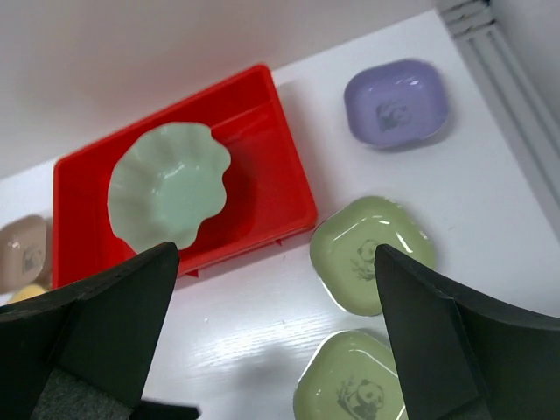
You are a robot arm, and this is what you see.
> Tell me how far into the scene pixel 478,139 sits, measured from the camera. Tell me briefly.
Depth: 48.9 cm.
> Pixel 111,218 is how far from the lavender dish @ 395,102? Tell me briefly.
Around 49.5 cm, point to point.
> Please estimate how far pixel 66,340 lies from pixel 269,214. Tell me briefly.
approx 46.9 cm
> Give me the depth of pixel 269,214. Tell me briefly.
It's roughly 54.4 cm from the lens.
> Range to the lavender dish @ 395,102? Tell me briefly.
54.3 cm.
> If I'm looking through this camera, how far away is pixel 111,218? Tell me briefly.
Estimated at 55.6 cm.
